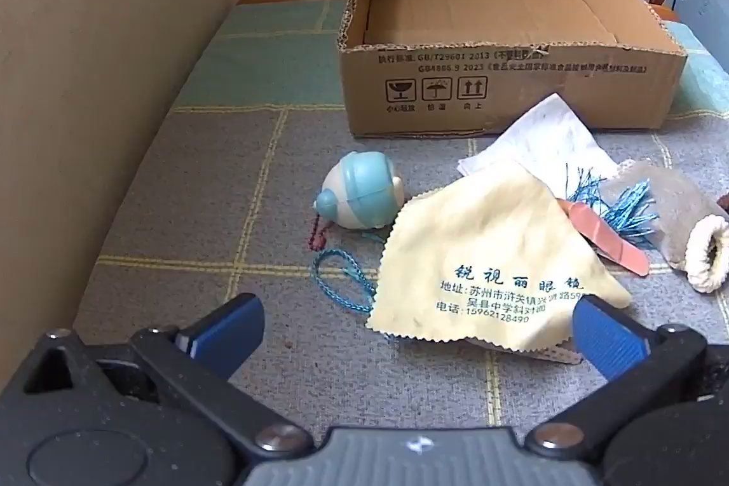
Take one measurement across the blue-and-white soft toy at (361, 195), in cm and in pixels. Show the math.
True size ≈ 4.8 cm
Edges: (346, 228), (382, 153)
Size in the image = sqrt((382 - 346)^2 + (228 - 153)^2) = 83 px
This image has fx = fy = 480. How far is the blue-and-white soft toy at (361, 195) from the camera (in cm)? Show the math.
Distance from the camera = focal length * true size / size in the image = 480 * 4.8 / 83 = 27.8 cm
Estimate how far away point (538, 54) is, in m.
0.297
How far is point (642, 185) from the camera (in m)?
0.278
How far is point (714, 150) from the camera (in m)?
0.335
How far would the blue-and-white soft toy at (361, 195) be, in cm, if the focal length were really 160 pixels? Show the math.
Distance from the camera = focal length * true size / size in the image = 160 * 4.8 / 83 = 9.3 cm
